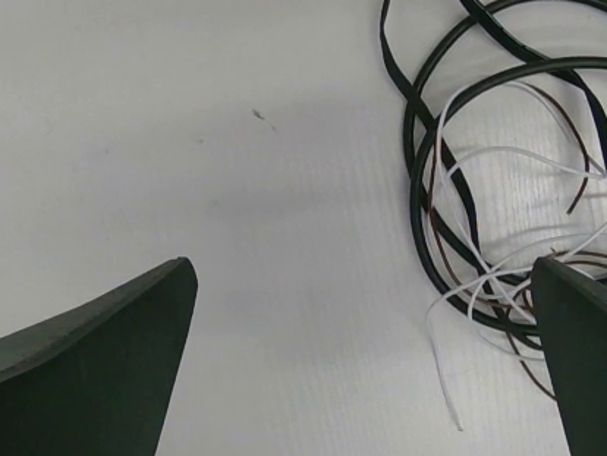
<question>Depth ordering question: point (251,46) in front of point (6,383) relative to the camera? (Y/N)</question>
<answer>N</answer>
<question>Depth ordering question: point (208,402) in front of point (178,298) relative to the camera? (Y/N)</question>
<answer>N</answer>
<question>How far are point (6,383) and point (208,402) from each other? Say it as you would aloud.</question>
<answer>twenty-five centimetres</answer>
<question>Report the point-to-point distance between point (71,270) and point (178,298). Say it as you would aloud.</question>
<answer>twenty centimetres</answer>
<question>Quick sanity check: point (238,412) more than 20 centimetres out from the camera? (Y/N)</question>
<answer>Y</answer>
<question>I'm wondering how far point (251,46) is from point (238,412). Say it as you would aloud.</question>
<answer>nineteen centimetres</answer>
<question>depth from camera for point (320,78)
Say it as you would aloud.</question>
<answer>twenty-nine centimetres</answer>
